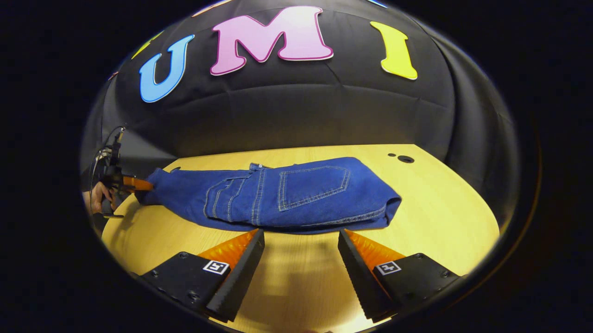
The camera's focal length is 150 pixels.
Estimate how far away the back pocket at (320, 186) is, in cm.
26.6
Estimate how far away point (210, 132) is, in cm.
45.4
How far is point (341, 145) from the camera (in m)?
0.50
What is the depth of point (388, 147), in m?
0.47
